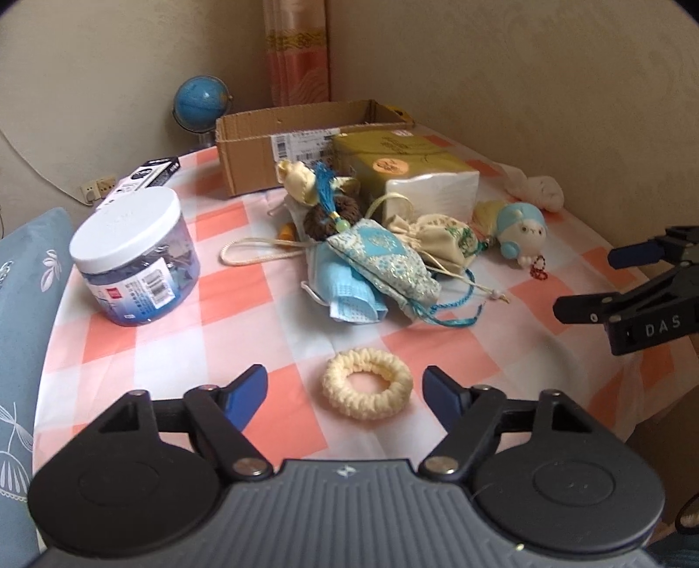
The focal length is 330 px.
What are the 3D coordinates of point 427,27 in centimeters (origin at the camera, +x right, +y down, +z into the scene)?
(14.6, -47.8, 42.6)

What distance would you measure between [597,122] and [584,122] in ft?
0.07

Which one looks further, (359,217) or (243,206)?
(243,206)

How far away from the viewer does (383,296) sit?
8.61 inches

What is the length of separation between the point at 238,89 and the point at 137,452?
4.506 ft

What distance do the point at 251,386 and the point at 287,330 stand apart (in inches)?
3.58

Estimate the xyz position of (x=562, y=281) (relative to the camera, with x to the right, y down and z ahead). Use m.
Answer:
(0.186, -0.011, 0.236)

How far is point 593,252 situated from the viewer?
0.27 metres

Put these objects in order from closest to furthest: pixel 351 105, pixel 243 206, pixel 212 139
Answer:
pixel 243 206, pixel 351 105, pixel 212 139

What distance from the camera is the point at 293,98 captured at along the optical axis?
82.9cm

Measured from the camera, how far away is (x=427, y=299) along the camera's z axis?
0.20 meters

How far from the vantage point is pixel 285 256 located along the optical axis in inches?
10.33

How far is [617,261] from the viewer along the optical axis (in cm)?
20.8

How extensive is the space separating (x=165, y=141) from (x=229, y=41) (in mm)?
478

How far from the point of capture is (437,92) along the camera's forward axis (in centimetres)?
48.9

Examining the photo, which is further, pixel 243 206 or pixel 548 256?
pixel 243 206

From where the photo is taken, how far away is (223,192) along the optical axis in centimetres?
36.6
